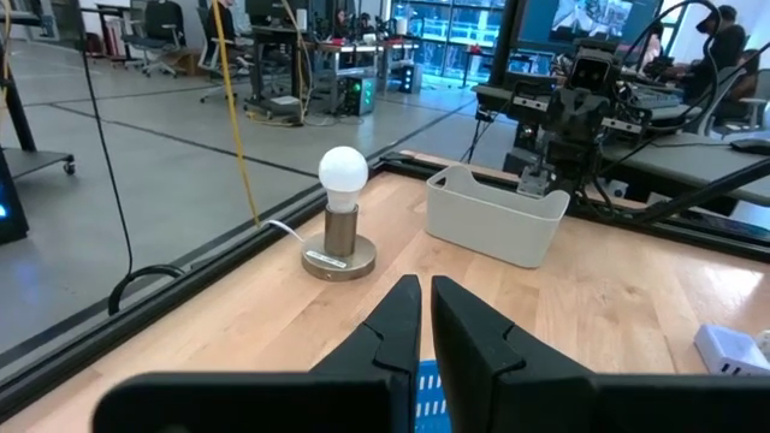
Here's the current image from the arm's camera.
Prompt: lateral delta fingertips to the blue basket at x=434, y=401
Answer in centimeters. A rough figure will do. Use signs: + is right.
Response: +3

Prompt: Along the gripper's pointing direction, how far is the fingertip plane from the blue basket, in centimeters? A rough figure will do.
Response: 15

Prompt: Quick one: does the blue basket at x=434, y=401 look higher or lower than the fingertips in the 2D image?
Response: lower

